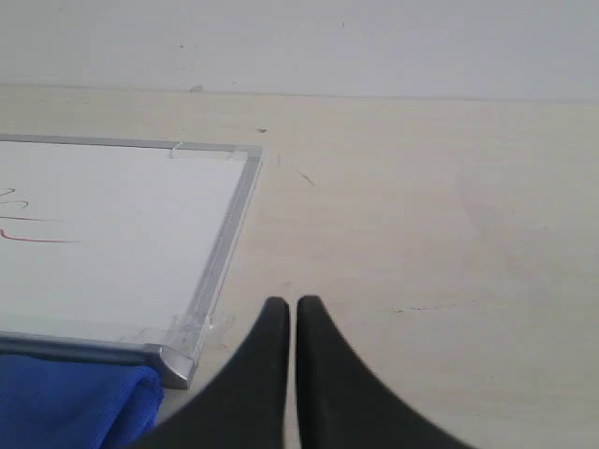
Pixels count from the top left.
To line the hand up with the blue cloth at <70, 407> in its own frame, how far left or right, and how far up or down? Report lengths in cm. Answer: 12 centimetres left / 11 centimetres down.
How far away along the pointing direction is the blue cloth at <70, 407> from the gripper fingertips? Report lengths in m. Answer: 0.09 metres.
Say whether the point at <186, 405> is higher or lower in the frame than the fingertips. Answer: Lower.
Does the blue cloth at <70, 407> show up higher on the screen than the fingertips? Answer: No.
